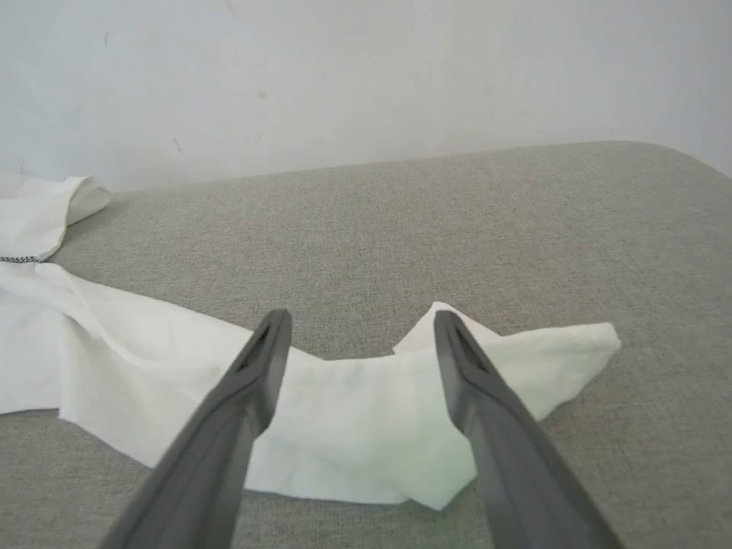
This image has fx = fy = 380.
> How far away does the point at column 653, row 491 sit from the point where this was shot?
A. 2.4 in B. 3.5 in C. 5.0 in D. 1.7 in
C.
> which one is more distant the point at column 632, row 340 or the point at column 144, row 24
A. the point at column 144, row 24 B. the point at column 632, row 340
A.
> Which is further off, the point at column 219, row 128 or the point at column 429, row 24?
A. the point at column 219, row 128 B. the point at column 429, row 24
A.
